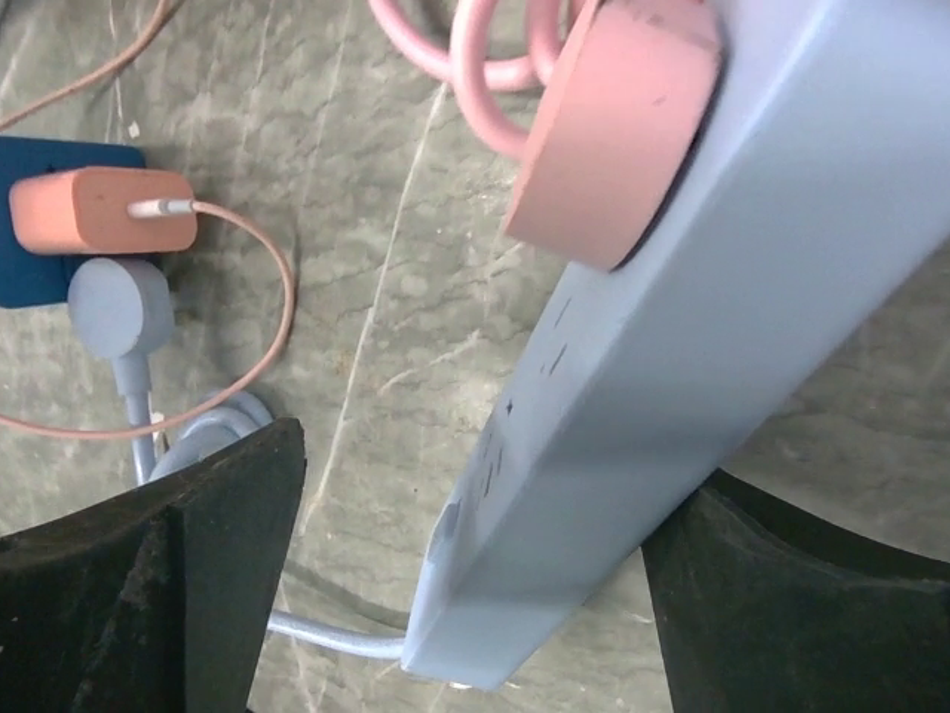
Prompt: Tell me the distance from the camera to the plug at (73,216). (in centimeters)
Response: 19.9 cm

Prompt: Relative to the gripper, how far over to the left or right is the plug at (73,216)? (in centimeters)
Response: Left by 12.4 cm

